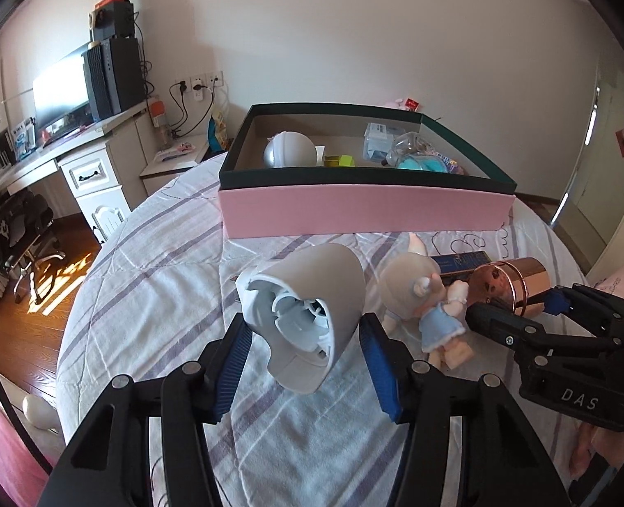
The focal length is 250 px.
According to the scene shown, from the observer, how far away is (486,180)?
0.183 m

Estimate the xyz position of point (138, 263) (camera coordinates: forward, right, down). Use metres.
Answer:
(0.170, -0.141, 0.008)

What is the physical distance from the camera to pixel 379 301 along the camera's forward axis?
0.528 feet

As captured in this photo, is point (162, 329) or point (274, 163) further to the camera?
point (274, 163)

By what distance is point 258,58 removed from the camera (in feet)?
3.109

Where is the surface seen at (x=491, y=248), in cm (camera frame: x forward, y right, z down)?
(20.2, 17.5, -0.5)

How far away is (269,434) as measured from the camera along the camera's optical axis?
0.099 metres

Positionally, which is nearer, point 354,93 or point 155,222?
point 155,222

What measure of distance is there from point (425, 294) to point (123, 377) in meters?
0.140

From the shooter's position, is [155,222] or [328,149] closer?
[155,222]

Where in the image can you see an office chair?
(26, 230)

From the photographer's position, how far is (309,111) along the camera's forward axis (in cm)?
33.9

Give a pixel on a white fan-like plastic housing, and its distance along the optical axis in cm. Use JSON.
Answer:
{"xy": [305, 312], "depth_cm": 10.8}

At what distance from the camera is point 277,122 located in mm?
342

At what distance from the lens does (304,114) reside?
341mm

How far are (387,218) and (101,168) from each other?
1027mm

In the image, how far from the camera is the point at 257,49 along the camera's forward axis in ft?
2.995

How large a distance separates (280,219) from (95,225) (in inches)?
46.13

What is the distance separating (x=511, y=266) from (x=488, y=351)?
0.060 m
